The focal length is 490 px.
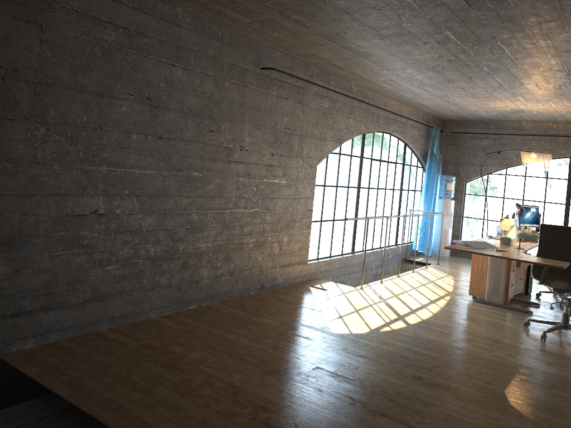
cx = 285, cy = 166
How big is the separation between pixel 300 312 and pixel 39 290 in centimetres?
226

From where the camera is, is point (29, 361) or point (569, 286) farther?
point (569, 286)

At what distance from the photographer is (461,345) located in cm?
403

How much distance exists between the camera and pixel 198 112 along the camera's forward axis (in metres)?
4.24

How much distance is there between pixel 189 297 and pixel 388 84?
146 inches

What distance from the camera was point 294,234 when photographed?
559 cm

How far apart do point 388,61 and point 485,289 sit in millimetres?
2817

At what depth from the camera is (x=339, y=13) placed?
3709 mm

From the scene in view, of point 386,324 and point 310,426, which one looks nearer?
point 310,426

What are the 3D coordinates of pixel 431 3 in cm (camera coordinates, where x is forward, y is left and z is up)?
(333, -99, 110)

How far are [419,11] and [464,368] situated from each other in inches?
101

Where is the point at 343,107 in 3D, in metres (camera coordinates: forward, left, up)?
(6.28, -0.74, 0.74)

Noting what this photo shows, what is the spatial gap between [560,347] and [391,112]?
3810 mm

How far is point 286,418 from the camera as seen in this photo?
259 cm

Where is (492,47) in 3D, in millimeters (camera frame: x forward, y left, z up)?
(4217, -1775, 1021)

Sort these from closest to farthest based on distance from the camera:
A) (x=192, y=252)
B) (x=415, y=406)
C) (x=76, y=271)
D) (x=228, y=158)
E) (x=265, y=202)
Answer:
(x=415, y=406), (x=76, y=271), (x=192, y=252), (x=228, y=158), (x=265, y=202)

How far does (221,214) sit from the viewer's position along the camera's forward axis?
15.0 feet

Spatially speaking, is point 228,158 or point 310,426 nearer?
point 310,426

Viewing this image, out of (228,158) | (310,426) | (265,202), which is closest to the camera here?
(310,426)

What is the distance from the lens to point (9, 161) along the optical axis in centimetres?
300

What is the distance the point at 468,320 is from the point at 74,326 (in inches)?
140

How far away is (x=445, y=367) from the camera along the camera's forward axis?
3.52 meters

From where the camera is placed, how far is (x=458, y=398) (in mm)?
3034
